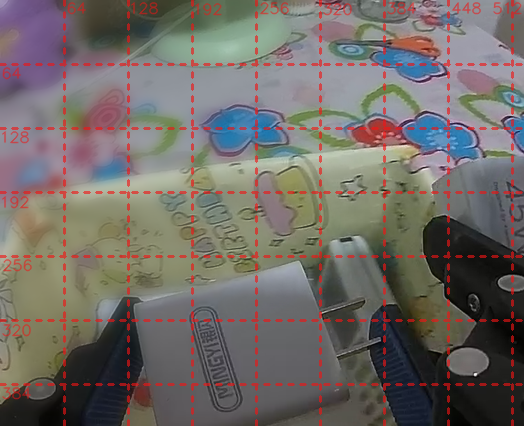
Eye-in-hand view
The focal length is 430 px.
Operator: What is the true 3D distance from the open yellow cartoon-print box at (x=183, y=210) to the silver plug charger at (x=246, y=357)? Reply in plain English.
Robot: The distance separating the open yellow cartoon-print box at (x=183, y=210) and the silver plug charger at (x=246, y=357) is roughly 11.2 cm.
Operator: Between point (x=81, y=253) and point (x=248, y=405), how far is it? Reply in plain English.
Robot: The distance of point (x=248, y=405) from point (x=81, y=253) is about 15.3 cm.
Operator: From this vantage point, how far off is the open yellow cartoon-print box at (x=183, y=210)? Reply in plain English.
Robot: The range from the camera to the open yellow cartoon-print box at (x=183, y=210) is 19.6 cm.
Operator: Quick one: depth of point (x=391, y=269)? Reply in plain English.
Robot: The range from the camera to point (x=391, y=269) is 21.3 cm.
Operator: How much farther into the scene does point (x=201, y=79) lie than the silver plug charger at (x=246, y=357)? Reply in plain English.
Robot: Depth-wise, point (x=201, y=79) exceeds the silver plug charger at (x=246, y=357) by 32.9 cm.
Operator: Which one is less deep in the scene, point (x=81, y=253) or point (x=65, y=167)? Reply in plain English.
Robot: Looking at point (x=81, y=253) and point (x=65, y=167), the camera sits closer to point (x=81, y=253).
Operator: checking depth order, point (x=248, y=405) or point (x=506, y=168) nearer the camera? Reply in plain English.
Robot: Of point (x=248, y=405) and point (x=506, y=168), the one in front from the camera's view is point (x=248, y=405).
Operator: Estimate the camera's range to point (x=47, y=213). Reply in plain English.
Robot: The z-distance from the camera to point (x=47, y=213) is 18.6 cm.
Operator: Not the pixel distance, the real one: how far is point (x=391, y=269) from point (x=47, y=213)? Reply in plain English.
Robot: Measured point to point, point (x=391, y=269) and point (x=47, y=213) are 17.3 cm apart.
